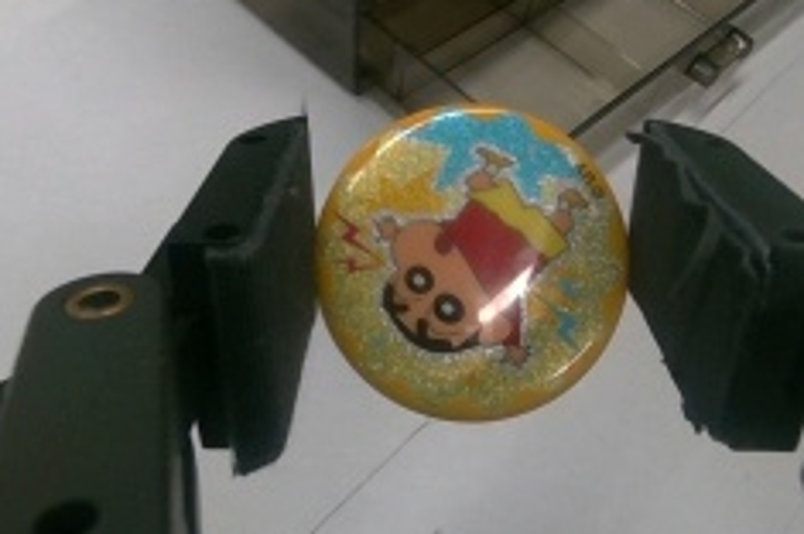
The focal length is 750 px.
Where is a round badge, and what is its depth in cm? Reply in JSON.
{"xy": [470, 227], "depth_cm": 9.3}
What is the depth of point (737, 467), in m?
0.215
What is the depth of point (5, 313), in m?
0.221
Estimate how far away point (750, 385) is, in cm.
8.2
